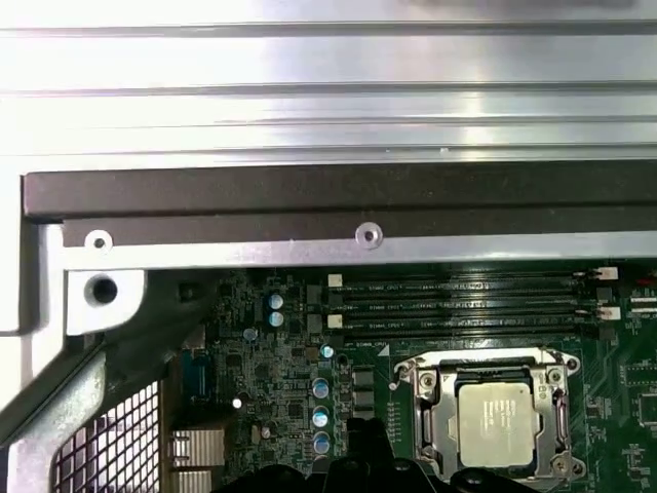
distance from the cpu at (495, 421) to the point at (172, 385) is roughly 0.164 metres
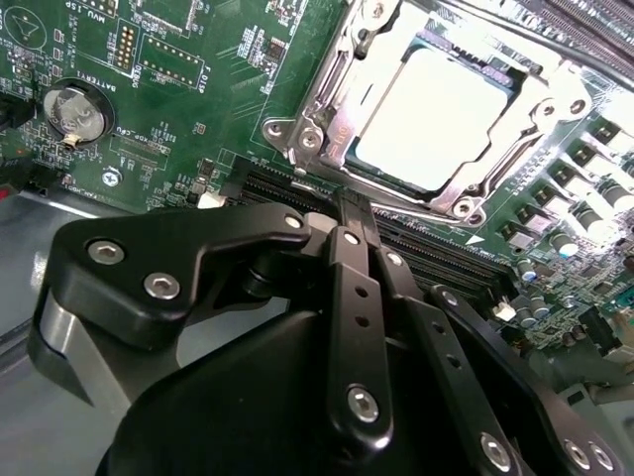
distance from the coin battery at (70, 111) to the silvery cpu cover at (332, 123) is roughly 0.091 metres
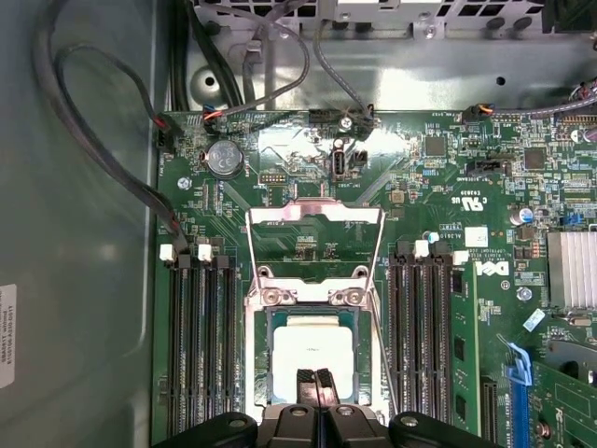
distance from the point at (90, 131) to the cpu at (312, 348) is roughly 0.146 metres
